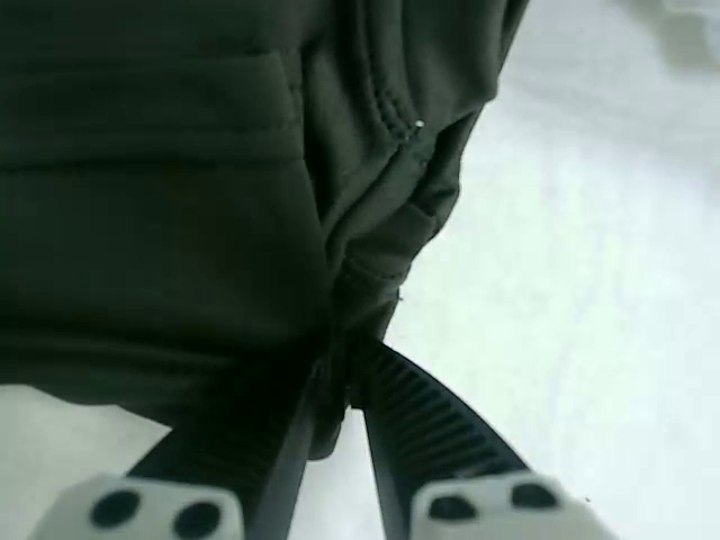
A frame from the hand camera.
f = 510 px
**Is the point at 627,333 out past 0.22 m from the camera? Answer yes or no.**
no

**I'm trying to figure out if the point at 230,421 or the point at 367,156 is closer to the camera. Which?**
Looks like the point at 230,421.

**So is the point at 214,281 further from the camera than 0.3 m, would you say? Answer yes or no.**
no

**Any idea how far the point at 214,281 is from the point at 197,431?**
About 0.038 m.

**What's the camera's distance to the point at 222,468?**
It's about 0.083 m away.

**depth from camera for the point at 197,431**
Roughly 0.092 m.

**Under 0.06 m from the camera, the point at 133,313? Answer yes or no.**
no

